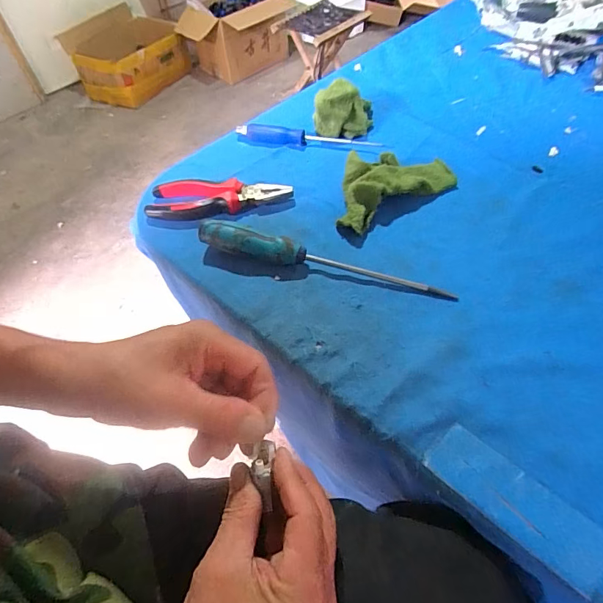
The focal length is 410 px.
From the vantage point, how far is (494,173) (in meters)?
0.479

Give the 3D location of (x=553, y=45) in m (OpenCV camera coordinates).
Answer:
(0.375, -0.380, 0.613)

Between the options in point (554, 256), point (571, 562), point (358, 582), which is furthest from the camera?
point (554, 256)

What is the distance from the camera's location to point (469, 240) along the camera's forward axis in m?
0.417

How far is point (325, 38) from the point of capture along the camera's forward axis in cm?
154.1

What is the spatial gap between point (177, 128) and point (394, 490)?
1755 millimetres

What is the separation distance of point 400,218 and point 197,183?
9.11 inches

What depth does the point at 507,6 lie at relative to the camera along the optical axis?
71.3cm

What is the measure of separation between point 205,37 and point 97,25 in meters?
0.485

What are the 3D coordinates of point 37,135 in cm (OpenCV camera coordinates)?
(-111.0, -70.0, 173.6)

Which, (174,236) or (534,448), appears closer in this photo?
(534,448)

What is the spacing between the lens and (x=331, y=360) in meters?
0.344

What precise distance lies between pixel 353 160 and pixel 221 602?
0.406m

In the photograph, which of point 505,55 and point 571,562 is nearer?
point 571,562

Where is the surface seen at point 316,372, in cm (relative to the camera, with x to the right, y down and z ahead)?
(1.2, 5.8, 34.0)

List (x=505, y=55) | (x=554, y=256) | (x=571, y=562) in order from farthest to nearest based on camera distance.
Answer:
1. (x=505, y=55)
2. (x=554, y=256)
3. (x=571, y=562)

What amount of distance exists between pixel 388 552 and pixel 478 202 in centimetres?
35.0

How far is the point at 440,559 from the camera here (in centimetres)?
27.8

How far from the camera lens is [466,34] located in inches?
27.14

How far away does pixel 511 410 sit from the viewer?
12.22 inches

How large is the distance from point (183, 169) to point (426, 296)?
345mm

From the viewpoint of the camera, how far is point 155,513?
1.056 ft

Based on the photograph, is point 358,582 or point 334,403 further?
point 334,403
